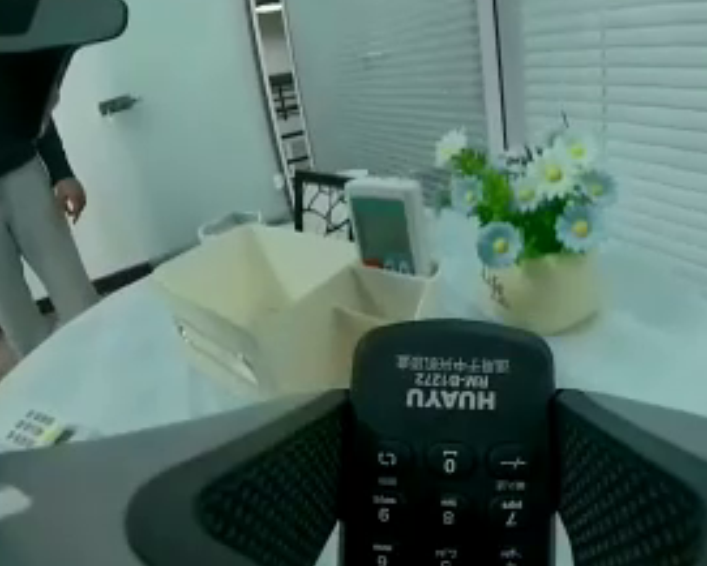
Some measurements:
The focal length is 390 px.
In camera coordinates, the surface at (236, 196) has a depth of 238 cm.
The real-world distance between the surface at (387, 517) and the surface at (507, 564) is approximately 3 cm.
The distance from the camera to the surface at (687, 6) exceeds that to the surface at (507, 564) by 15 cm.
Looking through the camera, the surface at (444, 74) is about 62 cm away.
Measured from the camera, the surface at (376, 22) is 75 cm away.
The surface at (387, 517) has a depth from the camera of 9 cm.
